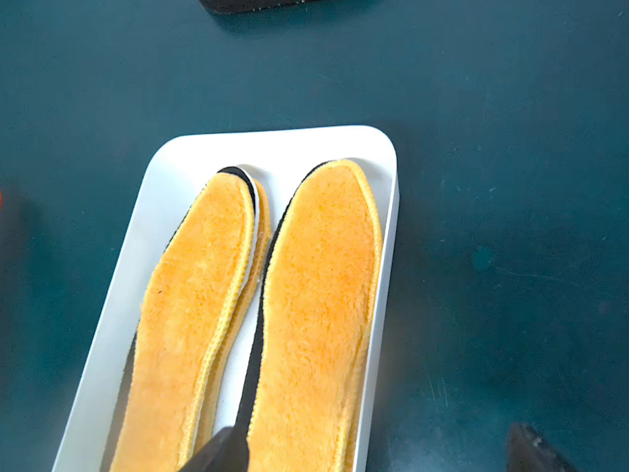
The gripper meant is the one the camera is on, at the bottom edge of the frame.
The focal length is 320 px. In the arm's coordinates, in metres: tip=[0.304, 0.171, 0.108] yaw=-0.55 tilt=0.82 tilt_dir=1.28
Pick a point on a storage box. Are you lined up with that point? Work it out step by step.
Storage box: pixel (279, 156)
Spot straight below the gripper: (418, 420)
Gap right in the image: about -0.092 m
Gap up in the image: about 0.166 m
Image right, in the arm's axes = (cos(yaw), sin(yaw)) = (cos(-0.55), sin(-0.55)) = (0.853, -0.523)
Image up, in the arm's axes = (-sin(yaw), cos(yaw)) = (0.523, 0.853)
Move = gap right * image right + gap up * image up = -0.092 * (0.853, -0.523) + 0.166 * (0.523, 0.853) = (0.008, 0.190) m
New position = tip + move = (0.304, 0.171) + (0.008, 0.190) = (0.312, 0.361) m
Distance to move = sqrt(0.008^2 + 0.190^2) = 0.190 m
Lined up (within 0.02 m)? 0.190 >= 0.02, so no
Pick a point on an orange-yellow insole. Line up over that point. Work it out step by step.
Orange-yellow insole: pixel (321, 276)
Spot straight below the gripper: (418, 420)
Gap right in the image: about -0.051 m
Gap up in the image: about 0.073 m
Image right, in the arm's axes = (cos(yaw), sin(yaw)) = (cos(-0.55), sin(-0.55)) = (0.853, -0.523)
Image up, in the arm's axes = (-sin(yaw), cos(yaw)) = (0.523, 0.853)
Move = gap right * image right + gap up * image up = -0.051 * (0.853, -0.523) + 0.073 * (0.523, 0.853) = (-0.005, 0.089) m
New position = tip + move = (0.304, 0.171) + (-0.005, 0.089) = (0.299, 0.260) m
Distance to move = sqrt((-0.005)^2 + 0.089^2) = 0.089 m
Lined up already (within 0.02 m)? 0.089 >= 0.02, so no
